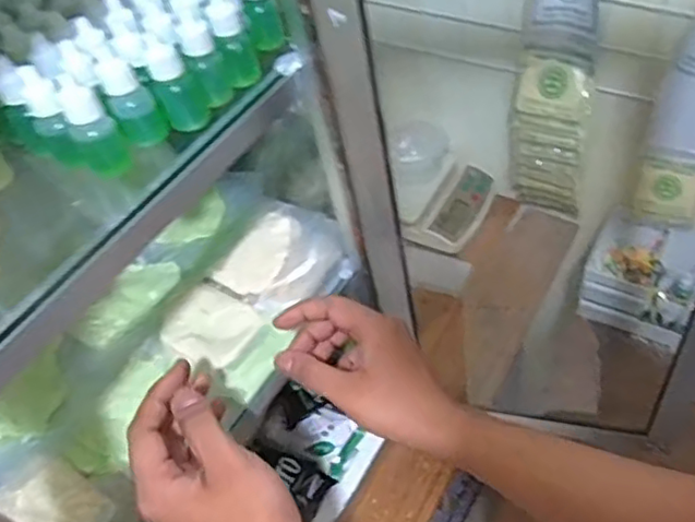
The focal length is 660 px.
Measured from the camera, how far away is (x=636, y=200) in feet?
2.871

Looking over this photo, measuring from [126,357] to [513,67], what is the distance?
58.1cm

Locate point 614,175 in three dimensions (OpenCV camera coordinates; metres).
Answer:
(0.365, -0.117, 0.871)

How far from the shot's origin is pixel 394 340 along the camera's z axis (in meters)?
0.455

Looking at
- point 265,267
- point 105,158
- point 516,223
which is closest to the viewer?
point 105,158

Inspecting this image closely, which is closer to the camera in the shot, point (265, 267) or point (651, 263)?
point (265, 267)

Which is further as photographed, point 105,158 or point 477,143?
point 477,143

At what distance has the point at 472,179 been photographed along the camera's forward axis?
993 mm

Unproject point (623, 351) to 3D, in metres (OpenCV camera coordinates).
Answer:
(0.390, 0.127, 0.888)

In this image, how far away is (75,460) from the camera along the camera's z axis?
0.498 m

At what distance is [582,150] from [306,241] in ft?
1.453

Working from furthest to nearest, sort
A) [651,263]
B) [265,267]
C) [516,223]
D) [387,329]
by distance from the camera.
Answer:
1. [516,223]
2. [651,263]
3. [265,267]
4. [387,329]

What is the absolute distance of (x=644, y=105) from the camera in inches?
31.08

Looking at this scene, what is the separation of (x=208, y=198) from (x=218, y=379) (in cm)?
17.3

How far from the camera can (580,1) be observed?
73.2 cm

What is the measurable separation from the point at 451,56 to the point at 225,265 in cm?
46.0

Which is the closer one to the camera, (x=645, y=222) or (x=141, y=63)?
(x=141, y=63)

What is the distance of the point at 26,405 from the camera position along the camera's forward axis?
0.515 meters

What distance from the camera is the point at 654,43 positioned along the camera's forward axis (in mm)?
731

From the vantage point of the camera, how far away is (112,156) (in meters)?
0.389

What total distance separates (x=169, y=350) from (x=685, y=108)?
2.051 feet

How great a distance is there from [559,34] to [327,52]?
0.461 metres

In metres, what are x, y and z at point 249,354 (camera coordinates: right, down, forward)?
(-0.077, 0.076, 0.545)
